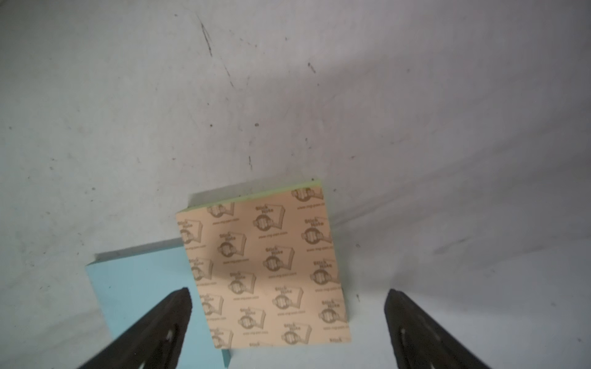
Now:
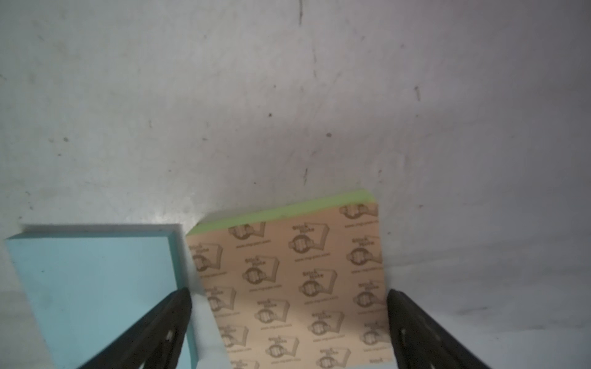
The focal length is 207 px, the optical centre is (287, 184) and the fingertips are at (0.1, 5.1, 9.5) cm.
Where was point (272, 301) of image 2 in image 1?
[242, 273]
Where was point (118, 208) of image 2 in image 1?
[133, 229]
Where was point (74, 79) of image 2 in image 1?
[90, 146]
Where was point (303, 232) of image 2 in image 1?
[264, 213]
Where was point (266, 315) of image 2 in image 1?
[237, 286]
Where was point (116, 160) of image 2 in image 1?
[124, 193]
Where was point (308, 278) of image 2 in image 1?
[270, 253]
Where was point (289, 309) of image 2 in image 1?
[256, 282]
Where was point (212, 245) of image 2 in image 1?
[195, 221]
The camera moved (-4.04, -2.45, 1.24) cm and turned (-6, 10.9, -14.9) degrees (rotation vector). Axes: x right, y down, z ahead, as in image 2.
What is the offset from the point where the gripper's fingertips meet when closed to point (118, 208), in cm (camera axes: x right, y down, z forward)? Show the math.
In image 1: (133, 229)
Lens distortion: small
With the camera's turn undone = (133, 229) rotated by (6, -10.9, 14.9) degrees = (58, 159)
Parallax in x = 58 − 118 = -60 px
Pixels from centre = 58 − 287 = -229 px
Depth = (focal length × move right − pixels from centre × move ahead) / parallax = (207 × (-4.04) − (-229) × 1.24) / (-60) = (-836.28 − (-283.96)) / (-60) = -552.32 / (-60) = 9.2 cm
Right of the camera = (x − centre x) × depth / focal length = (118 − 287) × 9.2 / 207 = -7.5 cm
Down from the camera = (y − centre y) × depth / focal length = (208 − 184) × 9.2 / 207 = 1.1 cm
From the fingertips = (right, down, depth) − fingertips = (-7.5, 1.1, 9.2) − (0.1, 5.1, 9.5) = (-7.6, -4.0, -0.3) cm
If I closed now, would that point be between the fingertips? no
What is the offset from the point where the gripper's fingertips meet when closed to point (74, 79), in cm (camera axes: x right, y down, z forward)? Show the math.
In image 1: (90, 146)
Lens distortion: small
With the camera's turn undone = (90, 146) rotated by (6, -10.9, 14.9) degrees = (12, 40)
Parallax in x = 12 − 74 = -62 px
Pixels from centre = 12 − 287 = -275 px
Depth = (focal length × move right − pixels from centre × move ahead) / parallax = (207 × (-4.04) − (-275) × 1.24) / (-62) = (-836.28 − (-341)) / (-62) = -495.28 / (-62) = 8.0 cm
Right of the camera ≈ -8.3 cm
Down from the camera ≈ -3.8 cm
From the fingertips = (right, down, depth) − fingertips = (-8.3, -3.8, 8.0) − (0.1, 5.1, 9.5) = (-8.4, -8.9, -1.5) cm
If I closed now, would that point be between the fingertips? no
